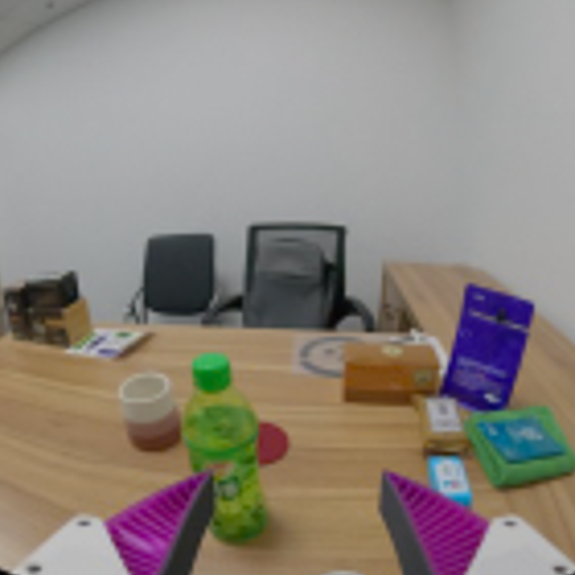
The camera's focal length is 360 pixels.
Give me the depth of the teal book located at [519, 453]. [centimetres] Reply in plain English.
The camera's distance to the teal book located at [519, 453] comes out to 34.7 cm.
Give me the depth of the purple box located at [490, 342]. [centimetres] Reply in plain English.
The camera's distance to the purple box located at [490, 342] comes out to 48.3 cm.
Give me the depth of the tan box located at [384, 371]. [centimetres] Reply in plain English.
The camera's distance to the tan box located at [384, 371] comes out to 51.6 cm.
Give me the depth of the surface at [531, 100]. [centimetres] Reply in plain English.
The camera's distance to the surface at [531, 100] comes out to 89.9 cm.
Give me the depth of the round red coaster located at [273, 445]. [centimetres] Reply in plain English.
The camera's distance to the round red coaster located at [273, 445] comes out to 44.2 cm.
